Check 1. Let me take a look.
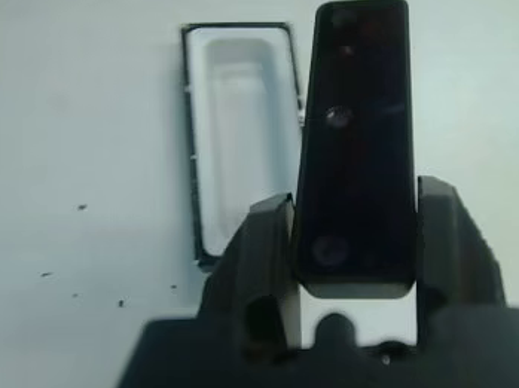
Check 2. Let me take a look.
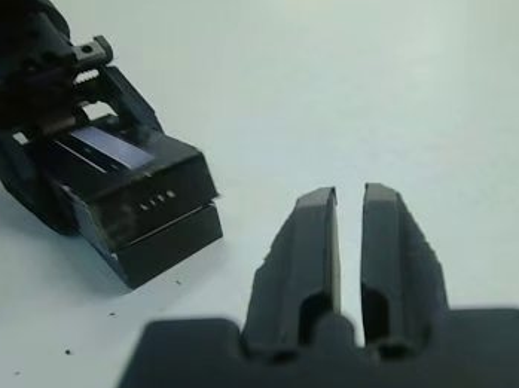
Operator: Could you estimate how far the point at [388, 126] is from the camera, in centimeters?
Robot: 27.1cm, roughly.
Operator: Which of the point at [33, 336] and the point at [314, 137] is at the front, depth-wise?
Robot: The point at [33, 336], I think.
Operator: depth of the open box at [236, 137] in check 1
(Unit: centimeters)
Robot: It's roughly 21.0cm from the lens.
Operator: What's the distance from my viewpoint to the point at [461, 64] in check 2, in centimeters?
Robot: 33.6cm from the camera.
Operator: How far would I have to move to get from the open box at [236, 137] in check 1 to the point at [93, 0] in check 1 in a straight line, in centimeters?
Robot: It's about 9.9cm.
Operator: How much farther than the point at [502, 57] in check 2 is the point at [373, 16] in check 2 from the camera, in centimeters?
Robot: The point at [373, 16] in check 2 is 11.9cm farther back.
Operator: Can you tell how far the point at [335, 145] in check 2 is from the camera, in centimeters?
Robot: It's roughly 26.1cm from the lens.
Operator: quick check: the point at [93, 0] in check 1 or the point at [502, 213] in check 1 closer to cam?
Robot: The point at [502, 213] in check 1 is closer.
